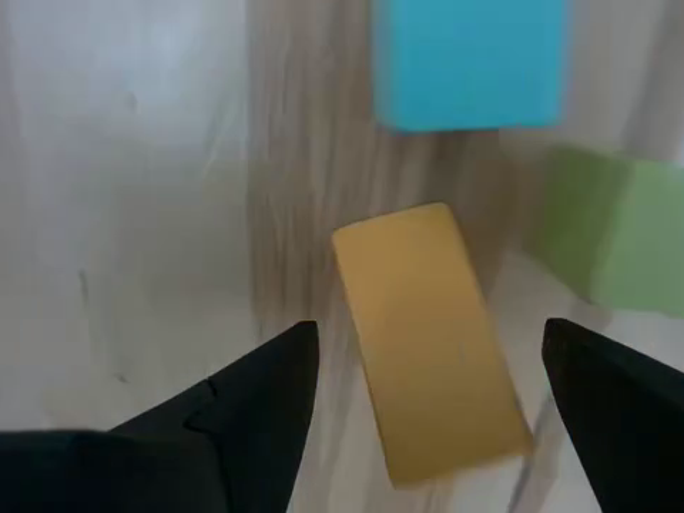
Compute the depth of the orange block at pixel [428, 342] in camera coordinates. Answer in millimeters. 92 millimeters
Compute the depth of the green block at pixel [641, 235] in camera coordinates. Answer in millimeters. 84 millimeters
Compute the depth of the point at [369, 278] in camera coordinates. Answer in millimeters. 101 millimeters
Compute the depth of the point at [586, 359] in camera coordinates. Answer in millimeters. 82 millimeters
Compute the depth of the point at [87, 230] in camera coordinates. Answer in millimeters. 112 millimeters
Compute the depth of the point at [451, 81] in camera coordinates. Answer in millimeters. 74 millimeters
